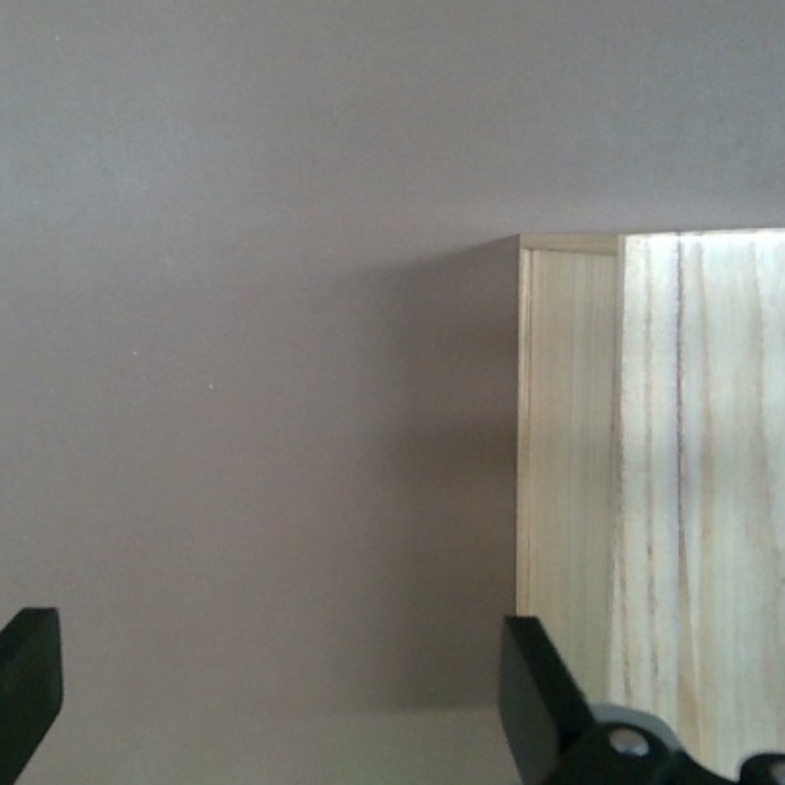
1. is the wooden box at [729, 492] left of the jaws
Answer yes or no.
No.
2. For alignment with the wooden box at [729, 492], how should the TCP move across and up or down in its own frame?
23 cm right; 2 cm down.
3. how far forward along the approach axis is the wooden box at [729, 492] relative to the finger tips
Approx. 24 cm.
